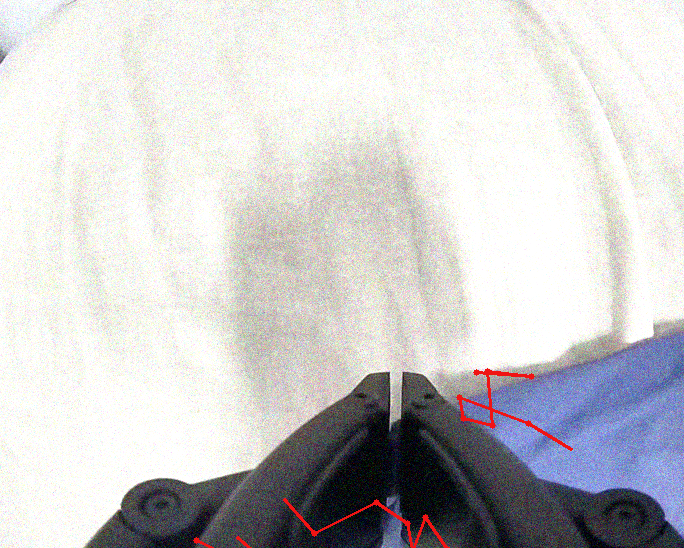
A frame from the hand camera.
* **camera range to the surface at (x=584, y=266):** 13 cm.
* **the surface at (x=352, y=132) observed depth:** 17 cm.
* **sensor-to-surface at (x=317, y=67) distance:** 19 cm.
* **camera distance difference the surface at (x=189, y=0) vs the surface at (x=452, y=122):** 10 cm.
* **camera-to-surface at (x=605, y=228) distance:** 14 cm.
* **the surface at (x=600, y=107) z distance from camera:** 16 cm.
